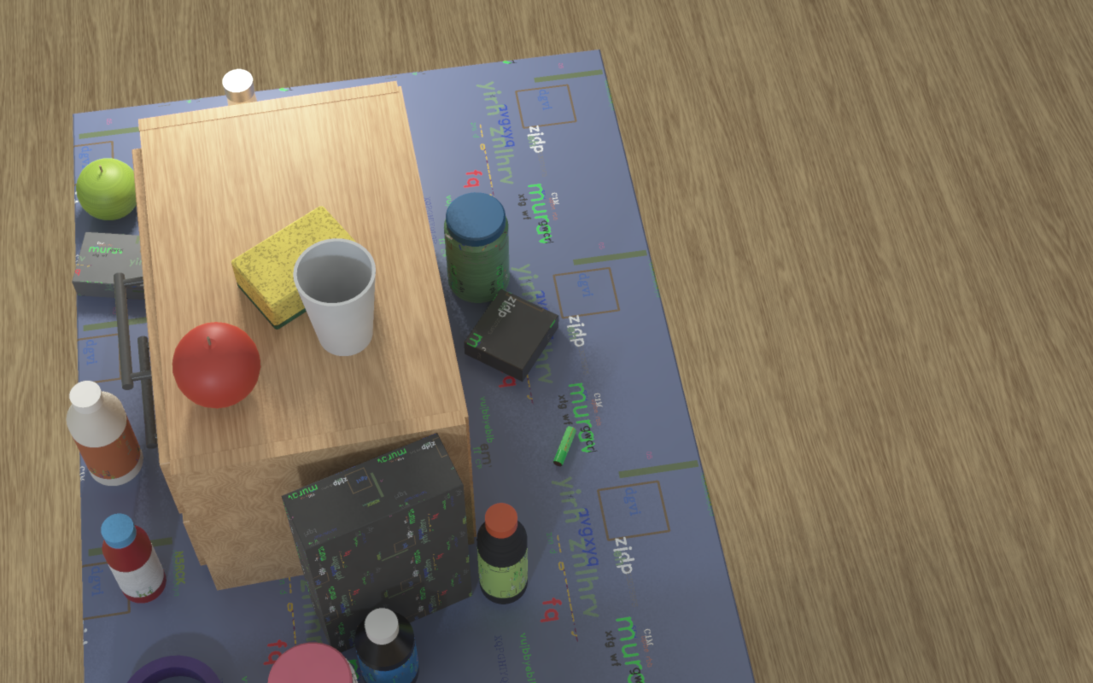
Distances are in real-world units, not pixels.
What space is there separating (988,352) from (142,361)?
170.3 cm

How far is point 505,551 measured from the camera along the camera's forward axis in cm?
154.9

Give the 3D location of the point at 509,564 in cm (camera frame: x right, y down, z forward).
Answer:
(-3.5, 21.1, 156.5)

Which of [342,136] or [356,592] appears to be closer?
[356,592]

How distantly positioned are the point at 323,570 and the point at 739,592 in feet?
4.39

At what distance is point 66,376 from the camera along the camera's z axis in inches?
113.49

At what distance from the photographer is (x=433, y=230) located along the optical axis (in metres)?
1.88

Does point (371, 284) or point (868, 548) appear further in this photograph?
point (868, 548)

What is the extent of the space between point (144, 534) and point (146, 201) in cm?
31.9

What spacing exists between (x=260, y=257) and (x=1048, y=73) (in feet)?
7.21

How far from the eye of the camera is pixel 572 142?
195.4cm

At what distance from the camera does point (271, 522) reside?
154.9 cm

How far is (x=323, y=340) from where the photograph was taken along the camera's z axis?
1.49 meters

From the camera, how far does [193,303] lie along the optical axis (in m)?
1.53

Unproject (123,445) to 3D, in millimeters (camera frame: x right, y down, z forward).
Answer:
(-424, 104, 1661)

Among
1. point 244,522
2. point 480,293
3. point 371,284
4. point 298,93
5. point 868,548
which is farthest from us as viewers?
point 868,548

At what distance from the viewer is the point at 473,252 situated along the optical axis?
5.719 ft
